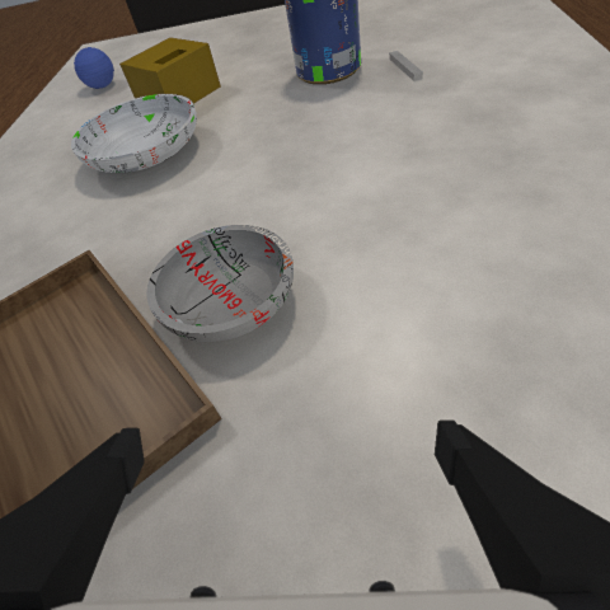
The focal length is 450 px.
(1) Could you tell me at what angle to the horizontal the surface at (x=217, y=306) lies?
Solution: Approx. 0°
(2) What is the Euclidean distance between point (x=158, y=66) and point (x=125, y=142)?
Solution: Approx. 80 mm
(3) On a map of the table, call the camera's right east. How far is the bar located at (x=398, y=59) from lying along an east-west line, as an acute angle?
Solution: Approx. 75°
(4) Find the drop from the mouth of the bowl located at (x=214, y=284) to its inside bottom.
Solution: Approx. 18 mm
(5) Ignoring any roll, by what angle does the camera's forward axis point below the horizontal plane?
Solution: Approx. 48°
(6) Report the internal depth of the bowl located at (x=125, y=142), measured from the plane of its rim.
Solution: Approx. 25 mm
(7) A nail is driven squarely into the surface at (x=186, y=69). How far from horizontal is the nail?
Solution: Approx. 0°
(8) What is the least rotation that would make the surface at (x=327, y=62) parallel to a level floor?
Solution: Approx. 90°
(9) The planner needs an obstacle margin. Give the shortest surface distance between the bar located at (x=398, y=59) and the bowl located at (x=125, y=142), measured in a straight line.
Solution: Approx. 199 mm
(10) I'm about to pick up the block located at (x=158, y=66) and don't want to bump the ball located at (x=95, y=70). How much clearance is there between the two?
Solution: Approx. 72 mm
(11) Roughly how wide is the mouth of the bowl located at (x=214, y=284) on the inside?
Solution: Approx. 74 mm
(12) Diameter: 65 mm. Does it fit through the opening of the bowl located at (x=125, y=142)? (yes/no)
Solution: Yes
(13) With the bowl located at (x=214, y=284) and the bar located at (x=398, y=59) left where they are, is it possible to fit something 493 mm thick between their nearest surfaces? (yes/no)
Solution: No
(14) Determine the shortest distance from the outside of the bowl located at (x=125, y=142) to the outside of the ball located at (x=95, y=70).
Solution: Approx. 128 mm
